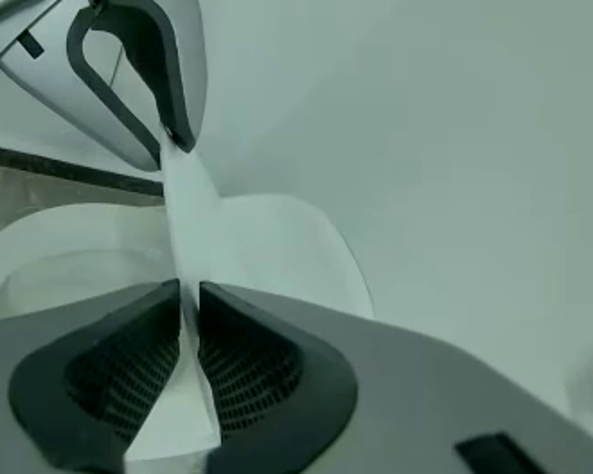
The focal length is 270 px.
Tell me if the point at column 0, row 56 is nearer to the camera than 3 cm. No
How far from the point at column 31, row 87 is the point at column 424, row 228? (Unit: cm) Looks like 77.4 cm.
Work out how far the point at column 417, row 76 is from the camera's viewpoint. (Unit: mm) Looks like 689 mm.
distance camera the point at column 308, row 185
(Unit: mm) Its depth is about 883 mm.
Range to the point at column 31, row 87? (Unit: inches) Its depth is about 2.5 in.
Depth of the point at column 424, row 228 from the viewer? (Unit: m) 0.710 m or so.
